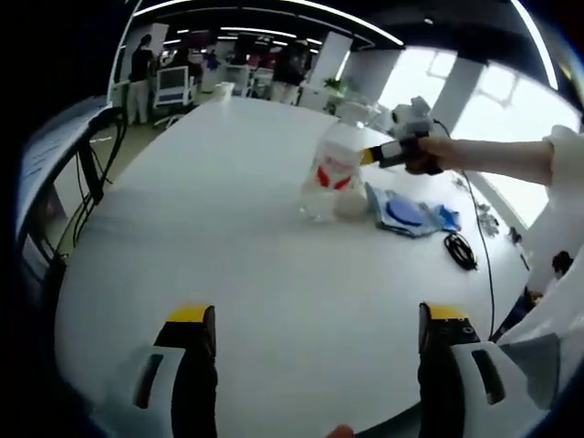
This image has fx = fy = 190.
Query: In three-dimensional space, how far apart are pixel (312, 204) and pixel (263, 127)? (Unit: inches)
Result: I get 15.7in.
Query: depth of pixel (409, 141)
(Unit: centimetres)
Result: I'd estimate 27.9cm.
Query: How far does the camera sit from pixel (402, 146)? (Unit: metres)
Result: Its depth is about 0.281m.
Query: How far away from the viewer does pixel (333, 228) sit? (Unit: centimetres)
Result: That's 29.6cm.
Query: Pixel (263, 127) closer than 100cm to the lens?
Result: Yes
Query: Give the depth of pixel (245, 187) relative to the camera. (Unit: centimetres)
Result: I'd say 30.1cm.
